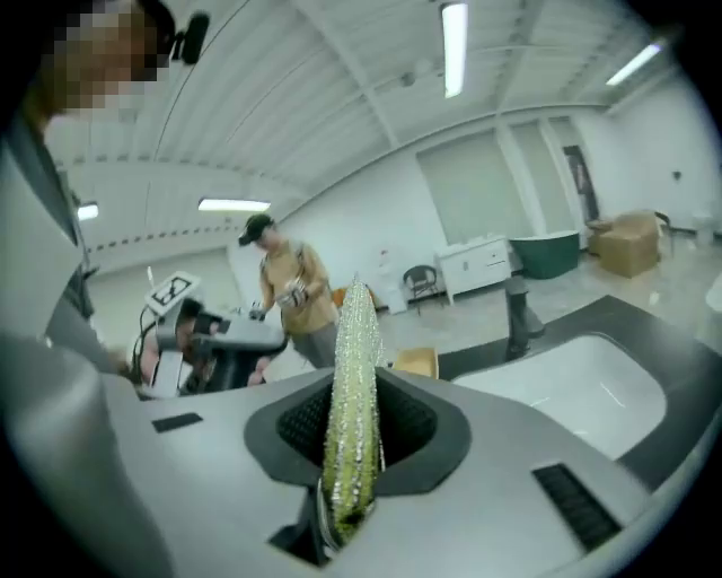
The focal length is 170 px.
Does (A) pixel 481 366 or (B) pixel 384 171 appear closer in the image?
(A) pixel 481 366

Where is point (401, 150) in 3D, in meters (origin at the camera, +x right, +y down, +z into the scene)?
(0.703, -2.363, 2.502)

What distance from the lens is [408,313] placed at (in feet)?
9.128

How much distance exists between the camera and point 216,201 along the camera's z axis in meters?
1.635

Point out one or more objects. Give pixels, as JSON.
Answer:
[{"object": "sponge", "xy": [351, 373]}]

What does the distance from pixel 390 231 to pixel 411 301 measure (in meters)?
1.365

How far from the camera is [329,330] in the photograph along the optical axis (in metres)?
1.163

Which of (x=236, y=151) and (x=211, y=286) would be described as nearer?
(x=236, y=151)

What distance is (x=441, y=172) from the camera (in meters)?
2.426

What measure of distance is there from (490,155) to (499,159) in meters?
0.176

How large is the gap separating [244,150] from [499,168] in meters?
3.824

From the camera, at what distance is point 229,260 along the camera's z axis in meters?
3.349

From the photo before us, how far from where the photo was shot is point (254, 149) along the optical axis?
1575mm

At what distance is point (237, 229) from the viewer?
349.3cm

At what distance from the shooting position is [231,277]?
342.5cm

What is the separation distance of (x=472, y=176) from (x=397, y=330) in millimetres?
2820

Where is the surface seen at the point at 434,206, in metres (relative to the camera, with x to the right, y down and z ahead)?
(1.249, -1.331, 2.597)
